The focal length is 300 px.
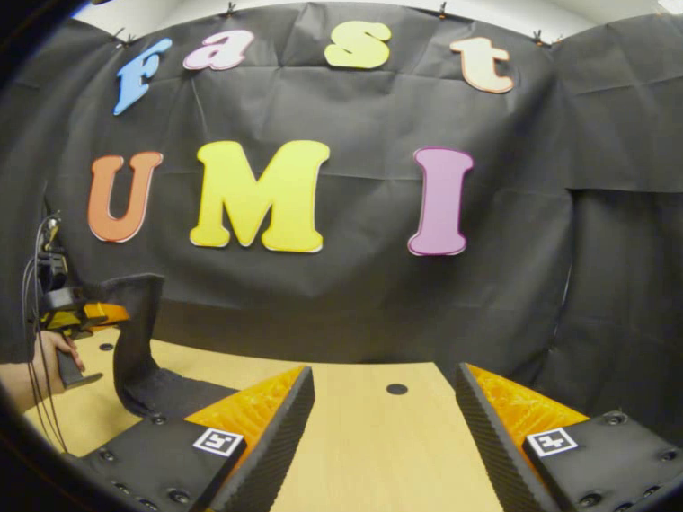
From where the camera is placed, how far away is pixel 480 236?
72.7cm

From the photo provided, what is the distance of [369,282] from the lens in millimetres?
723

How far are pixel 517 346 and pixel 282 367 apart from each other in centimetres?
70.9

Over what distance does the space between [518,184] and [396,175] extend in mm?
374

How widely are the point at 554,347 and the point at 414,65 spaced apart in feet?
3.683

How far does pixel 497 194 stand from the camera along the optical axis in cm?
71.0

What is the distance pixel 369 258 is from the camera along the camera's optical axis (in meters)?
0.708

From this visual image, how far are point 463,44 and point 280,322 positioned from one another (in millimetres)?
1119

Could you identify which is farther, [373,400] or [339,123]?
[339,123]

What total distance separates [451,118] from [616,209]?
1.898 ft

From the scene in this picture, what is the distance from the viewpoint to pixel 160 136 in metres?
0.657

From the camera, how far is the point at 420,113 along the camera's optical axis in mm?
687

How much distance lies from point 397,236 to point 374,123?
0.350 meters

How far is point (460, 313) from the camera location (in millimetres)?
767

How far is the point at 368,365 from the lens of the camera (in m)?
0.775

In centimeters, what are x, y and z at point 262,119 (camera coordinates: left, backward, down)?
(22.3, -67.2, -40.7)

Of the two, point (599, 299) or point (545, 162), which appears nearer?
point (599, 299)

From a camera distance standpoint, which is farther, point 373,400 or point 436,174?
point 436,174

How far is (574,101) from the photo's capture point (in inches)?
22.26

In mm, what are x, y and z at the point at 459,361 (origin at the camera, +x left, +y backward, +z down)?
(-351, -777, 372)

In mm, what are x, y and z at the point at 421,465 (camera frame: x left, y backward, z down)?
(-117, -360, 413)
